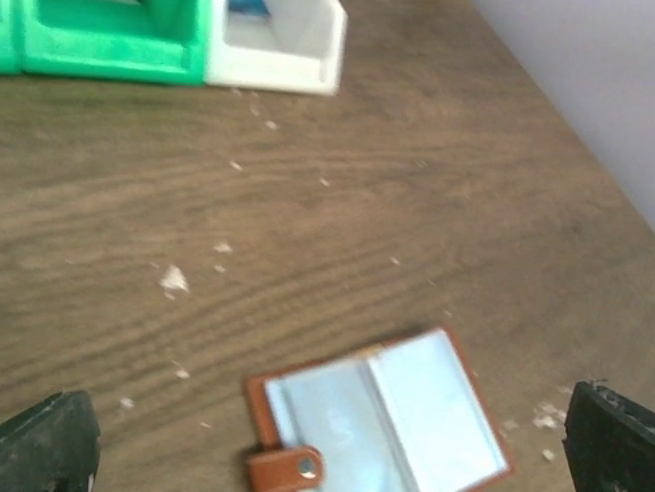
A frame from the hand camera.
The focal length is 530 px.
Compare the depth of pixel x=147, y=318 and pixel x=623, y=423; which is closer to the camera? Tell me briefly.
Closer: pixel x=623, y=423
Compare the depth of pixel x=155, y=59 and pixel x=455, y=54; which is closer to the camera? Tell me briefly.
Closer: pixel x=155, y=59
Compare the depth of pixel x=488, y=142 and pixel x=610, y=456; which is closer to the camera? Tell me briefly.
Closer: pixel x=610, y=456
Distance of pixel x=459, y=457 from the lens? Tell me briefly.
Depth: 12.7 inches.
